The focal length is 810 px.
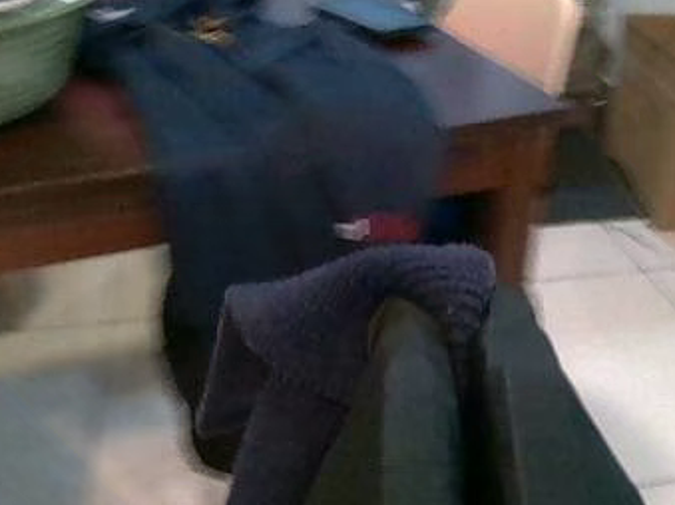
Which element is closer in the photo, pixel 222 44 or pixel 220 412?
pixel 220 412

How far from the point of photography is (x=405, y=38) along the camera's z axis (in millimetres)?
820

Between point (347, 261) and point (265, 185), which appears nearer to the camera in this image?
point (347, 261)

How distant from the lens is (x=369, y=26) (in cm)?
81.7

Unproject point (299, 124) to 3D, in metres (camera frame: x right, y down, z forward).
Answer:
(-0.027, -0.094, 0.592)

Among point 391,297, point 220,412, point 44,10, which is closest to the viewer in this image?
point 391,297

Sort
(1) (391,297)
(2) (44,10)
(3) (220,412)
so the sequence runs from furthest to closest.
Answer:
1. (2) (44,10)
2. (3) (220,412)
3. (1) (391,297)

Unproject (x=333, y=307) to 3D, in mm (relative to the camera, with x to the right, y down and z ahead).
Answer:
(0, 7, 111)

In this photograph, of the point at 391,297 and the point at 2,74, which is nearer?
the point at 391,297

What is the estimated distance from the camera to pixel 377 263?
0.351 feet

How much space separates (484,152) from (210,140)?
22.8 cm

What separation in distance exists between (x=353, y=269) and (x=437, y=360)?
30 millimetres

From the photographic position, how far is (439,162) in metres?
0.62

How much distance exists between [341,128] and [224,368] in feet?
1.53

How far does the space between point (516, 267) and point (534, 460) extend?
0.70 meters

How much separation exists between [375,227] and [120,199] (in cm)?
18.3

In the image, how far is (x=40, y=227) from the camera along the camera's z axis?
564 mm

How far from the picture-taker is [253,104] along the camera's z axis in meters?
0.61

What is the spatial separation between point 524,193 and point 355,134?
0.632 feet

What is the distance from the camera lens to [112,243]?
1.961 feet

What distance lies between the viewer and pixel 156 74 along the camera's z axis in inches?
26.53

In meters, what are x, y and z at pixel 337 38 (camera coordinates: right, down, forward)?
(0.000, -0.199, 0.749)

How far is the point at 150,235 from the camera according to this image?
23.75 inches
